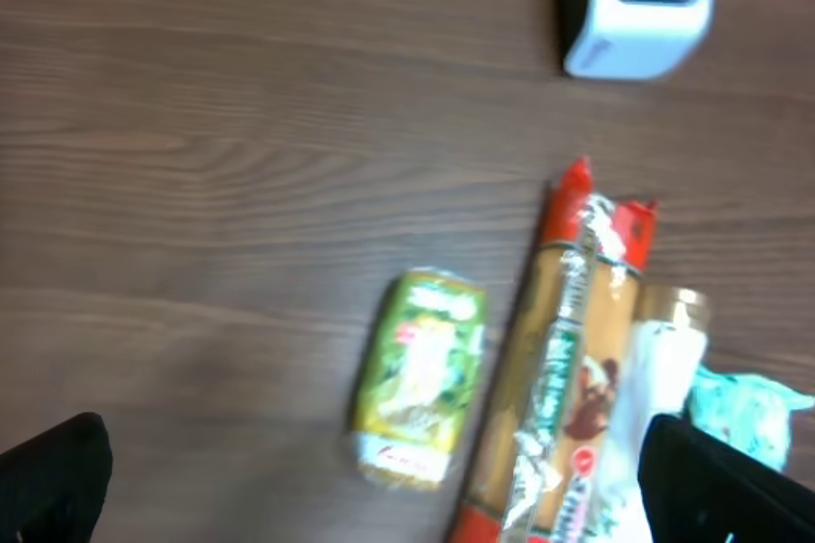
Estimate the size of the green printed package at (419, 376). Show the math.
Real size: about 13.5 cm
Opposite edges: (390, 483), (448, 274)
Size in pixels = sqrt((448 - 390)^2 + (483 - 274)^2) = 217 px
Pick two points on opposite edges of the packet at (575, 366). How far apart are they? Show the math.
Real size: about 7.4 cm
Opposite edges: (508, 347), (618, 379)
Size in pixels = sqrt((618 - 508)^2 + (379 - 347)^2) = 115 px
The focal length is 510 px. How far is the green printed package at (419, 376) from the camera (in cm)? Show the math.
Depth = focal length * real size / size in pixels = 510 * 13.5 / 217 = 31.7 cm
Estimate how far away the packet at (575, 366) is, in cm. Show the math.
Depth = focal length * real size / size in pixels = 510 * 7.4 / 115 = 32.8 cm
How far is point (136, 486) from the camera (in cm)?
32.9
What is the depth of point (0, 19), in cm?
38.0
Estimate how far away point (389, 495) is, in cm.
34.2
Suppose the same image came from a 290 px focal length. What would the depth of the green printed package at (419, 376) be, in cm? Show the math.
Depth = focal length * real size / size in pixels = 290 * 13.5 / 217 = 18.0 cm
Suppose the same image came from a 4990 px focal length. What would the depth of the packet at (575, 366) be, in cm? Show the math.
Depth = focal length * real size / size in pixels = 4990 * 7.4 / 115 = 321.1 cm
